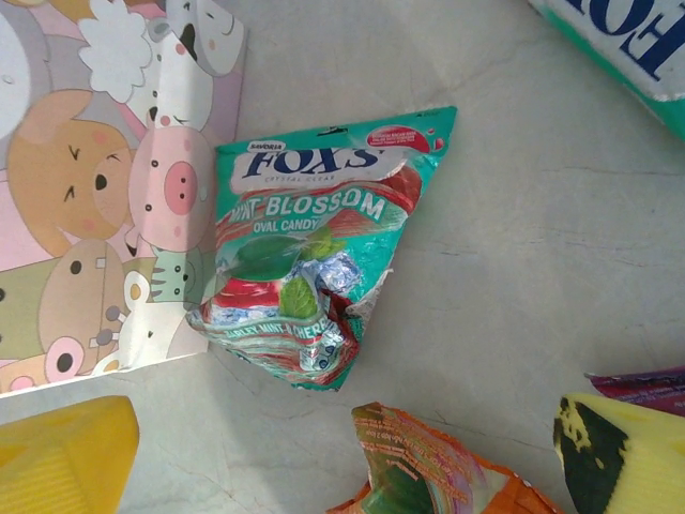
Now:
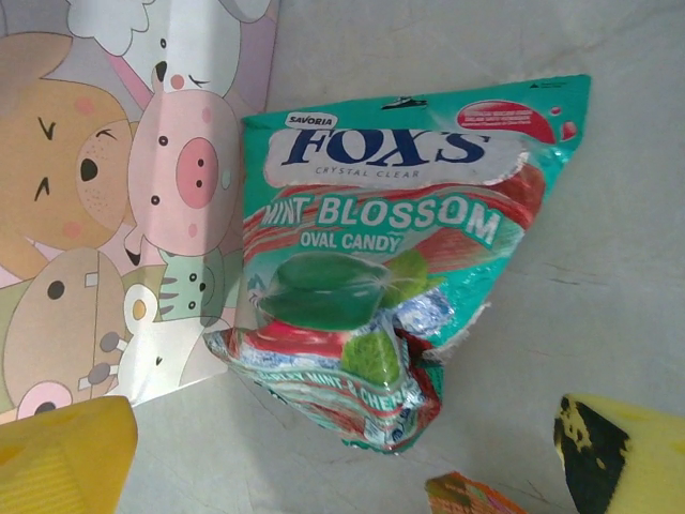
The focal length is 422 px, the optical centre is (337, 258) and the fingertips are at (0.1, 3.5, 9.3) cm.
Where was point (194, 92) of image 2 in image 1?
[177, 128]
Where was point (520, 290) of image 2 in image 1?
[421, 263]
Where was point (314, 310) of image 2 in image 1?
[257, 268]
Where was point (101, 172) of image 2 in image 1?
[109, 185]
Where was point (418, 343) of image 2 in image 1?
[341, 301]
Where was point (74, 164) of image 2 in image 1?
[91, 177]
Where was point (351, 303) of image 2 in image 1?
[281, 260]
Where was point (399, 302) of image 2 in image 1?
[313, 258]
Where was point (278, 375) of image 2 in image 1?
[239, 331]
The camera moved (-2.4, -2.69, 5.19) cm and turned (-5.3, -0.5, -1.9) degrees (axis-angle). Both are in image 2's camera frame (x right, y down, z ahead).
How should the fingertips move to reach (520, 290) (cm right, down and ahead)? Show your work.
Same point in image 1: (421, 263)
Lens distortion: small
Without the rotation = (421, 263) rotated by (5.3, 0.5, 1.9) degrees = (426, 227)
Disparity in x = 426 - 520 = -94 px
Pixels from centre = 426 - 337 = 89 px
Depth = (focal length * move right - pixels from centre * move ahead) / disparity = (422 * (-2.4) - 89 * 5.19) / (-94) = (-1012.8 - 461.91) / (-94) = -1474.71 / (-94) = 15.7 cm
Right of the camera = (x - centre x) * depth / focal length = (520 - 337) * 15.7 / 422 = 6.8 cm
Down from the camera = (y - centre y) * depth / focal length = (290 - 258) * 15.7 / 422 = 1.2 cm
Offset = (right, down, depth) - fingertips = (6.8, 1.2, 15.7) - (0.1, 3.5, 9.3) = (6.7, -2.3, 6.4) cm
Would the fingertips close on that exact spot? no
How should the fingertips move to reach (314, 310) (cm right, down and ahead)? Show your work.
Same point in image 1: (257, 268)
Lens distortion: small
Without the rotation = (257, 268) rotated by (5.3, 0.5, 1.9) degrees = (261, 226)
Disparity in y = 226 - 310 = -84 px
Pixels from centre = 226 - 258 = -32 px
Depth = (focal length * move down - pixels from centre * move ahead) / disparity = (422 * (-2.69) - (-32) * 5.19) / (-84) = (-1135.18 - (-166.08)) / (-84) = -969.1 / (-84) = 11.5 cm
Right of the camera = (x - centre x) * depth / focal length = (314 - 337) * 11.5 / 422 = -0.6 cm
Down from the camera = (y - centre y) * depth / focal length = (310 - 258) * 11.5 / 422 = 1.4 cm
Offset = (right, down, depth) - fingertips = (-0.6, 1.4, 11.5) - (0.1, 3.5, 9.3) = (-0.7, -2.1, 2.2) cm
Would the fingertips close on that exact spot? no
